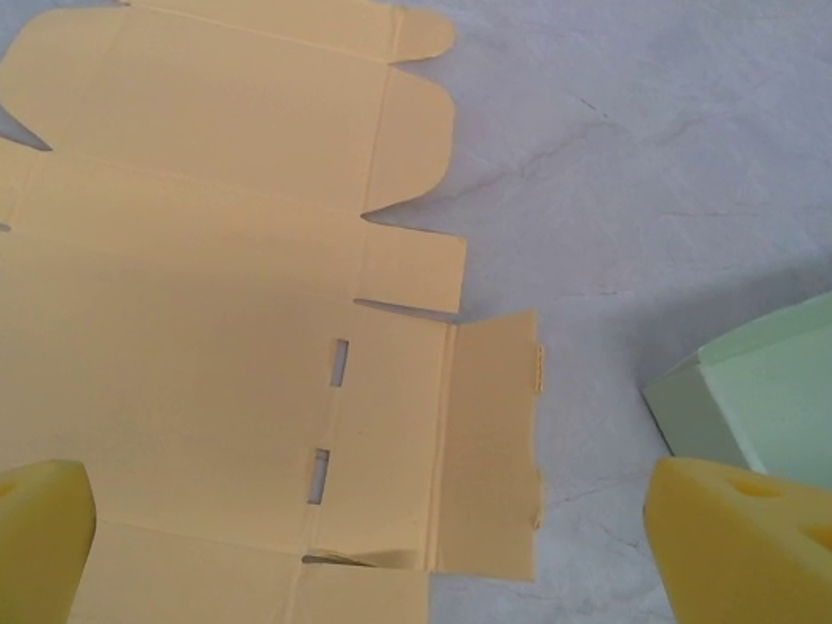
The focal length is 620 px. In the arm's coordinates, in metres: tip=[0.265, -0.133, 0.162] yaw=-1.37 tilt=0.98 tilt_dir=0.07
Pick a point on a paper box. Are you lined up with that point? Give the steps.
Paper box: at (161, 329)
Spot straight below the gripper: (291, 556)
Gap right in the picture: about -0.056 m
Gap up in the picture: about 0.082 m
Picture right, in the arm's axes = (cos(yaw), sin(yaw)) = (cos(-1.37), sin(-1.37)) = (0.199, -0.980)
Picture up, in the arm's axes = (-sin(yaw), cos(yaw)) = (0.980, 0.199)
Move = gap right * picture right + gap up * picture up = -0.056 * (0.199, -0.980) + 0.082 * (0.980, 0.199) = (0.069, 0.071) m
Goal = tip + move = (0.265, -0.133) + (0.069, 0.071) = (0.334, -0.062) m
Length of the move = sqrt(0.069^2 + 0.071^2) = 0.099 m
Lined up (within 0.02 m)? 0.099 >= 0.02, so no
